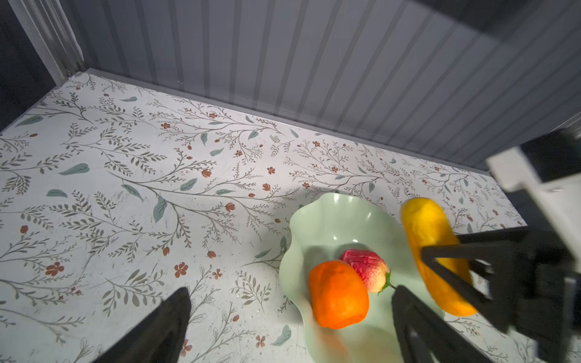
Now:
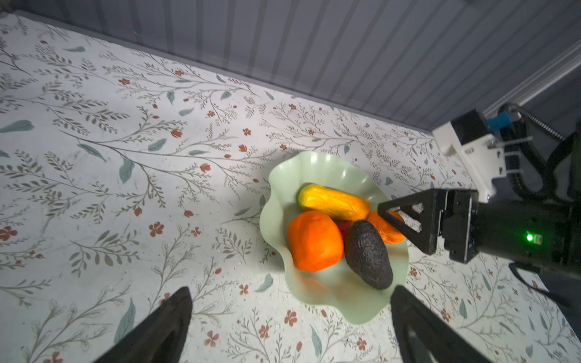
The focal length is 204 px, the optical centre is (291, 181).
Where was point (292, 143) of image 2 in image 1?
[315, 181]
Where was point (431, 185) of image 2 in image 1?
[468, 228]
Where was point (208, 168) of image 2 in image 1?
[232, 207]
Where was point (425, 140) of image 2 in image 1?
[459, 176]
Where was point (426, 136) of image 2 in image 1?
[460, 172]
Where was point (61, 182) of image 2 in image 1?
[104, 220]
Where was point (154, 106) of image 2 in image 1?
[189, 148]
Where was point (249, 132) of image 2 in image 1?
[273, 171]
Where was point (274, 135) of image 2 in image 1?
[298, 174]
